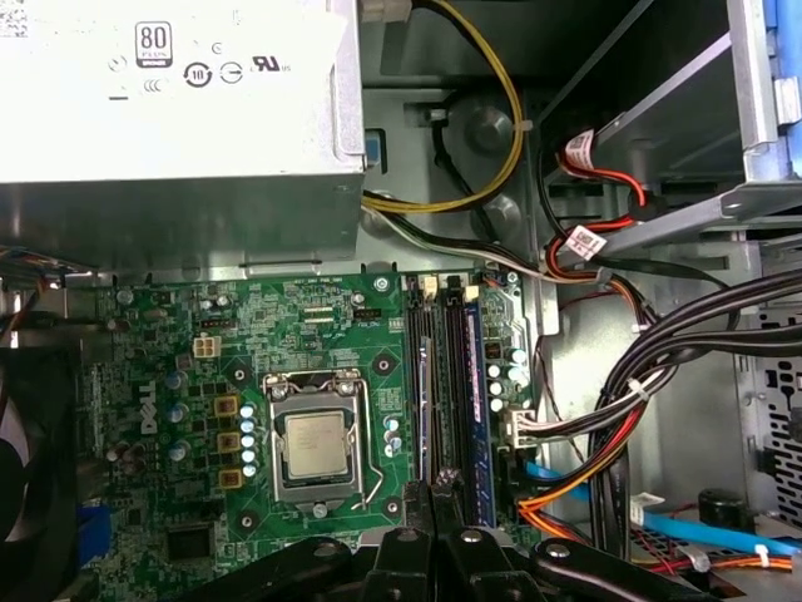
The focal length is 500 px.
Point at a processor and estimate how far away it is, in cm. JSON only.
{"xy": [313, 450], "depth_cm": 25.3}
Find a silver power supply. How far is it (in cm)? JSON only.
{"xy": [176, 113], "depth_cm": 12.2}
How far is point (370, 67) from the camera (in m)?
0.263
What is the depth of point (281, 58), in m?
0.126
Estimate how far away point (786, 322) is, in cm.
28.1
